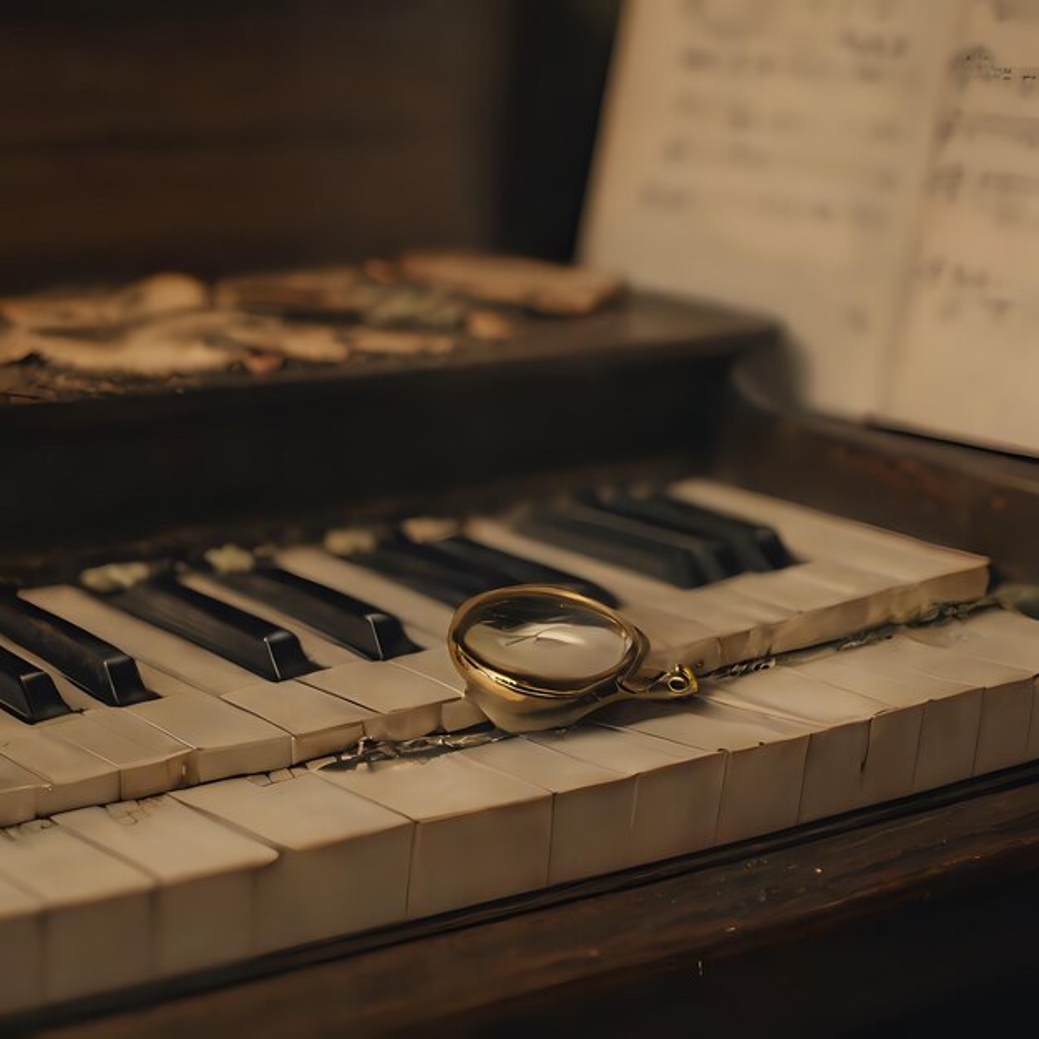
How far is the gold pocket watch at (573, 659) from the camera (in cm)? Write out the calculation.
Edges: (483, 715), (688, 667)
True span ≈ 3.5 cm
Apparent span = √((688 − 483)² + (715 − 667)²) = 211 px
Focal length ≈ 3790 px
Depth = focal length × true span / apparent span = 3790 × 3.5 / 211 = 62.9 cm
